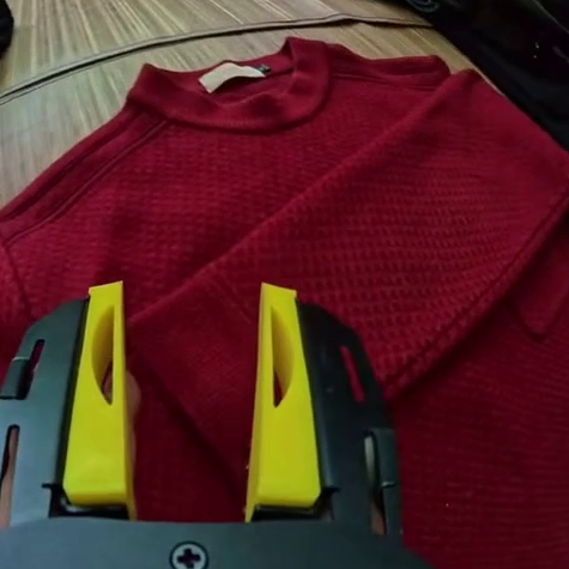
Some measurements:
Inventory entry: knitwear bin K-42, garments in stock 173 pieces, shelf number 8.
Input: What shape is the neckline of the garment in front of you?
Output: The neckline is round.
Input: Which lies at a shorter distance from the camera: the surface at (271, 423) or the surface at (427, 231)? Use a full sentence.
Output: Between the surface at (271, 423) and the surface at (427, 231), the lens is nearest to the surface at (271, 423).
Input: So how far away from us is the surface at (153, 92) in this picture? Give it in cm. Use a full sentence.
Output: Seen from the camera, the surface at (153, 92) lies at a depth of 23.5 cm.
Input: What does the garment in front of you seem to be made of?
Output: It seems to be made of a textured knit fabric.
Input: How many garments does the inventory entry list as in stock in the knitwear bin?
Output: The entry lists 173 pieces in stock.
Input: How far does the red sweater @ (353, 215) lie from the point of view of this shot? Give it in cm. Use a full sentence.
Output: From the look of it, the red sweater @ (353, 215) is 22.2 cm from the camera.
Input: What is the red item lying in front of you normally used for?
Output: It is normally worn on the upper body to keep warm.
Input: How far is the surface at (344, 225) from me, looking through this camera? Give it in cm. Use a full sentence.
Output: In this image, the depth of the surface at (344, 225) is roughly 21.6 cm.
